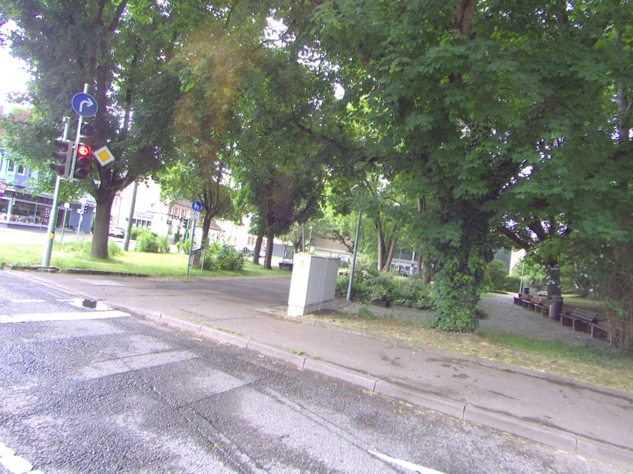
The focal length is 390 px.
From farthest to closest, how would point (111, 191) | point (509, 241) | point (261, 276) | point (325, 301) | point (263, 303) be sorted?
point (509, 241)
point (261, 276)
point (111, 191)
point (263, 303)
point (325, 301)

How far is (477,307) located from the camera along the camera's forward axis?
843 centimetres

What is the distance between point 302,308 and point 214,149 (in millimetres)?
7031

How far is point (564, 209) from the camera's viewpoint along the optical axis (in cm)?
606

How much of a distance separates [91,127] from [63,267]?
5.11 m

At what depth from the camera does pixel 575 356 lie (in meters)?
7.84

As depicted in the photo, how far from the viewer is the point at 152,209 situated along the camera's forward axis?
59563mm

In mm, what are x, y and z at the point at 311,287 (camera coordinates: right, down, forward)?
(-115, 1064, 8499)

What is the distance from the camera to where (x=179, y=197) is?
87.5 ft

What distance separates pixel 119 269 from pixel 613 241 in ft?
44.7

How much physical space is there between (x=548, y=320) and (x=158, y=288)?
1590 centimetres

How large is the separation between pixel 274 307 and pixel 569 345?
746cm

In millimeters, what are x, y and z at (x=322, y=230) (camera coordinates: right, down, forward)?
(833, -843, 55211)

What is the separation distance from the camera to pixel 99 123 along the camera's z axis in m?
14.6

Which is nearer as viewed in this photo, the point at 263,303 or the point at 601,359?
the point at 601,359

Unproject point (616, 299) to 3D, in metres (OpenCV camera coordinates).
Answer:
(6.16, 1.23, 7.78)

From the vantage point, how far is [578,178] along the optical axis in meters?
6.00

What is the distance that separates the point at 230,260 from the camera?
72.3 ft

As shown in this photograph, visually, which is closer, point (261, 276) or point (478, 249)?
point (478, 249)

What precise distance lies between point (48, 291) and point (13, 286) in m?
0.72

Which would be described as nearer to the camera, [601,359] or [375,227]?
[601,359]

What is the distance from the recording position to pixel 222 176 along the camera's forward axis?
31.6 meters

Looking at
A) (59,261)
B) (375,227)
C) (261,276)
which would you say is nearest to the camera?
(59,261)
